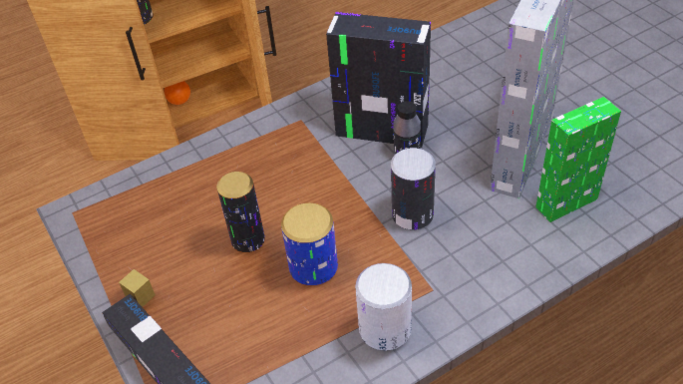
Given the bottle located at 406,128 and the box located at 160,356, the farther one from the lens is the bottle.
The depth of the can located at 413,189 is 1.17 meters.
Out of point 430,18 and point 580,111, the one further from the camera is point 430,18.
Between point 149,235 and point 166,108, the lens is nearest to point 149,235.
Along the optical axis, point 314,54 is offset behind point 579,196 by 1.45 meters.
